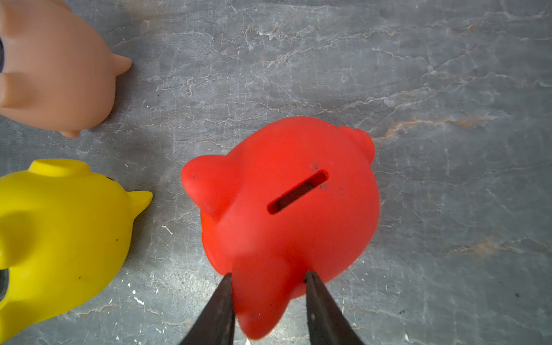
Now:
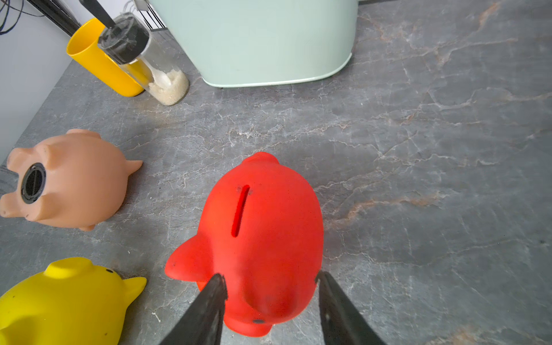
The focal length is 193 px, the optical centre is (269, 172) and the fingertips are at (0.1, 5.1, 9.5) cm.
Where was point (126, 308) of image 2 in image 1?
[134, 219]
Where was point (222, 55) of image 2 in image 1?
out of view
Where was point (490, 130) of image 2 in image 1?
out of view
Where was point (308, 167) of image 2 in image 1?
[345, 79]
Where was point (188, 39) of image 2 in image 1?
out of view
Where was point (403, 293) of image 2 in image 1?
[434, 209]
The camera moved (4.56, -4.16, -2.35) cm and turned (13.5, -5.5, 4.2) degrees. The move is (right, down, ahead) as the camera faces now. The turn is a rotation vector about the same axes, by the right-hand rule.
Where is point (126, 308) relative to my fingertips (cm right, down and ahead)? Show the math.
In image 1: (134, 219)
Lens distortion: small, but non-square pixels can throw off triangulation
Depth by eye ≈ 21.7 cm
Right of the camera ≈ -16.1 cm
Down from the camera ≈ 14.3 cm
From the fingertips = (right, down, depth) - fingertips = (-16.1, 14.3, 21.7) - (0.1, 5.1, 9.5) = (-16.2, 9.2, 12.2) cm
Between the fingers? no
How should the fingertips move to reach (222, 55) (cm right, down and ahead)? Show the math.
In image 1: out of view, so can't triangulate
Depth by eye ≈ 24.1 cm
Right of the camera ≈ -5.9 cm
Down from the camera ≈ -13.6 cm
From the fingertips = (right, down, depth) - fingertips = (-5.9, -13.6, 24.1) - (0.1, 5.1, 9.5) = (-6.0, -18.7, 14.6) cm
Between the fingers? no
